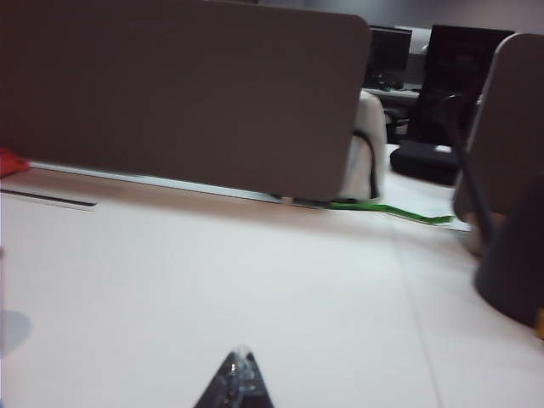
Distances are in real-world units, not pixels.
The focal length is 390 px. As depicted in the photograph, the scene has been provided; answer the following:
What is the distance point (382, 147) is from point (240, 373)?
1.856ft

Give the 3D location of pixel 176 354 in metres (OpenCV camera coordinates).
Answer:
(-0.098, 0.148, 0.379)

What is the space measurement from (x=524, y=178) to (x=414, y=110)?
254.3 cm

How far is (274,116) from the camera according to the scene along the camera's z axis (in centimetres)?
68.1

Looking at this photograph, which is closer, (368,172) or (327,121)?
(327,121)

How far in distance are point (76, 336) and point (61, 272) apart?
0.410 feet

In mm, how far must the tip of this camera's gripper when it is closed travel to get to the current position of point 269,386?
289

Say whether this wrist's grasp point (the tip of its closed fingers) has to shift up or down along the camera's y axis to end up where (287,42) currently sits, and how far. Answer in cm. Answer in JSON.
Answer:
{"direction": "up", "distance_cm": 29.8}

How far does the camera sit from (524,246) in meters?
0.474

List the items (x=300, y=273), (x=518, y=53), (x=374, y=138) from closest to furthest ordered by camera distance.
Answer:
(x=300, y=273) < (x=518, y=53) < (x=374, y=138)

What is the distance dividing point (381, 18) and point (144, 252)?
3862 millimetres

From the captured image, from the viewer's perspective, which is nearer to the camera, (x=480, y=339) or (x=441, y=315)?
(x=480, y=339)

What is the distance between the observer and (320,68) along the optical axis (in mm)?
639

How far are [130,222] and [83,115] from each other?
0.851 ft

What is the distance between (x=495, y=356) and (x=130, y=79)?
2.253 feet

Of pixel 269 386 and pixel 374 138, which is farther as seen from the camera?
pixel 374 138

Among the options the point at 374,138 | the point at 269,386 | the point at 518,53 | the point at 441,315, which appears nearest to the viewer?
the point at 269,386

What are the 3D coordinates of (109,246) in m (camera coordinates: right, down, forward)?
(-0.237, 0.062, 0.549)

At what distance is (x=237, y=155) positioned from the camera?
72.0 centimetres

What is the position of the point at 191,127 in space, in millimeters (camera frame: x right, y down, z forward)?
(-157, -138, 711)

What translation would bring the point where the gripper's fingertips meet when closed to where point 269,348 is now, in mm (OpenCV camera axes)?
(2, 112, 302)

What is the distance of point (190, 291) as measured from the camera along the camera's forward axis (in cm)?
47.1

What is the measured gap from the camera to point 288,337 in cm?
41.5

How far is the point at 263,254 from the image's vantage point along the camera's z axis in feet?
1.874

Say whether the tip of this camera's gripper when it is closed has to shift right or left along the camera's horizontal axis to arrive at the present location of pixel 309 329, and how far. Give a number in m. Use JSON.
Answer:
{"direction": "right", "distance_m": 0.046}

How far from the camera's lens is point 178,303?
0.448 metres

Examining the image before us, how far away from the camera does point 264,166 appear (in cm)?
72.0
